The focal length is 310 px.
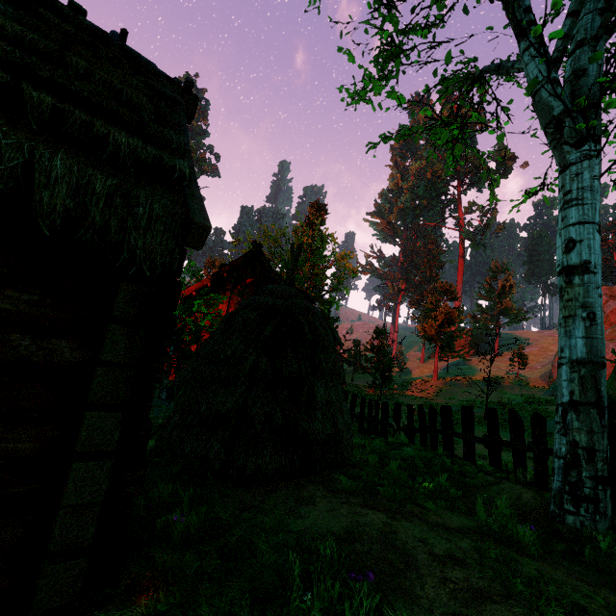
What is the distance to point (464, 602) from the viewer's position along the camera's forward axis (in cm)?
227

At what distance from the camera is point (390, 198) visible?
73.2 m

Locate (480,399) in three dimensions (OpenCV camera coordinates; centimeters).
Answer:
(1393, 741, 2483)

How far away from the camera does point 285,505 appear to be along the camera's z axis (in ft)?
11.5

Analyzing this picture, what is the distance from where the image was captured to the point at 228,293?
56.5 ft

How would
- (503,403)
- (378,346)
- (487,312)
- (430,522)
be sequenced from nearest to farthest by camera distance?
(430,522) → (503,403) → (378,346) → (487,312)

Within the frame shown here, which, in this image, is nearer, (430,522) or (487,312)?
(430,522)

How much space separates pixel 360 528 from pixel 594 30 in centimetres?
880

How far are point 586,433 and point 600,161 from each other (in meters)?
4.12

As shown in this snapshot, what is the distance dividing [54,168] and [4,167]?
28 centimetres

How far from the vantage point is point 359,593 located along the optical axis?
2158 mm

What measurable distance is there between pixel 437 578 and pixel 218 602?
5.67 feet

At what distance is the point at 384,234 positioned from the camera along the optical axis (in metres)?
75.4

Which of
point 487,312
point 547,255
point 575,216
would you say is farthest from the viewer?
point 547,255

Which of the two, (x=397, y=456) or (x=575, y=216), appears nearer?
(x=575, y=216)

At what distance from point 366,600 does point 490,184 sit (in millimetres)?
12871

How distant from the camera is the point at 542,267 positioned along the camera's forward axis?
70375mm

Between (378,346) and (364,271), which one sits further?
(364,271)

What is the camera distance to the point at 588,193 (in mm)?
4848

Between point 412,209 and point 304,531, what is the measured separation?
71762mm

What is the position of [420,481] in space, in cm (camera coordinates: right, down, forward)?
(200, 310, 549)

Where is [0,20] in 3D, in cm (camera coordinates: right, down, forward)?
(-344, -322, 345)

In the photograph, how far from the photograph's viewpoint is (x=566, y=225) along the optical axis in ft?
16.2
